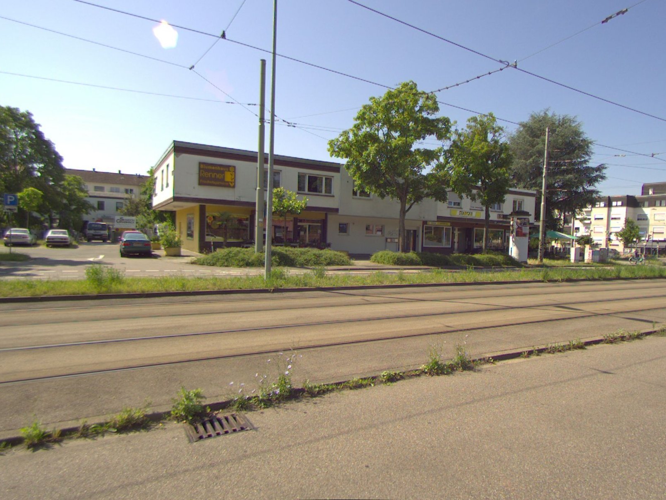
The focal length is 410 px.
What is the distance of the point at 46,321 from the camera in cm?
693

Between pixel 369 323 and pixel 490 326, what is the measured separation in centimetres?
225

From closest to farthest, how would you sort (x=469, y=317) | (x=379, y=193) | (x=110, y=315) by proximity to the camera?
1. (x=110, y=315)
2. (x=469, y=317)
3. (x=379, y=193)

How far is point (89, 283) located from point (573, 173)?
5462 cm

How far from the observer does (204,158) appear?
27185 millimetres

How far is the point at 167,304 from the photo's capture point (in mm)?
8730

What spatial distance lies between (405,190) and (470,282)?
1272 centimetres

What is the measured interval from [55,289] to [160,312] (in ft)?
9.73

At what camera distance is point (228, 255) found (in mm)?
21176

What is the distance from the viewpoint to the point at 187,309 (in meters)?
8.32

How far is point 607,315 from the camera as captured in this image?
8.97 meters

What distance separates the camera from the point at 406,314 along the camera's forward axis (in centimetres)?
842

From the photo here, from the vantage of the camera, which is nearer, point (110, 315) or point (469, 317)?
point (110, 315)

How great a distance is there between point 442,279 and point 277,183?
18.2 m

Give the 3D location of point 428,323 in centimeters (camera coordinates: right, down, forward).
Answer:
(181, 133, 766)

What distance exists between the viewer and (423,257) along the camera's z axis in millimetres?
26707

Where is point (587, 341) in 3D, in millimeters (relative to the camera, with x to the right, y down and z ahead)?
(4318, 1480, 6771)

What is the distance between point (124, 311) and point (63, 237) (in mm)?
31945

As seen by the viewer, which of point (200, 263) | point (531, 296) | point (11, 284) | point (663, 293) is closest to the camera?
point (11, 284)

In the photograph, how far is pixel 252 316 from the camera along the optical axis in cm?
774

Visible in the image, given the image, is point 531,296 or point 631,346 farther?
point 531,296

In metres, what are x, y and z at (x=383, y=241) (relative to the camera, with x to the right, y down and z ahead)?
(4.52, -0.74, 36.59)

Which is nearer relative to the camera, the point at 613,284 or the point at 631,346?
the point at 631,346
